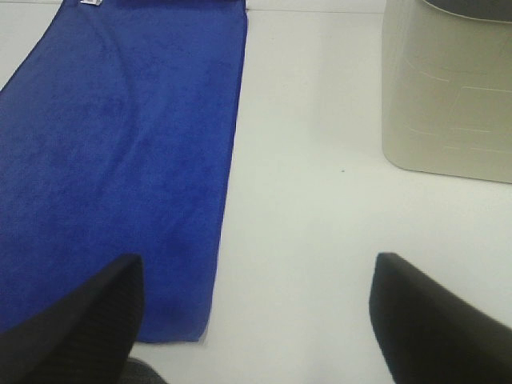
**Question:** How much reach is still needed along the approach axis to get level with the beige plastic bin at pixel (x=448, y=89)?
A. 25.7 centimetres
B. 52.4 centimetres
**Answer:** A.

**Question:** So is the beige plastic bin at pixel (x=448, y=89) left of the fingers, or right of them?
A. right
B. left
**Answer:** A.

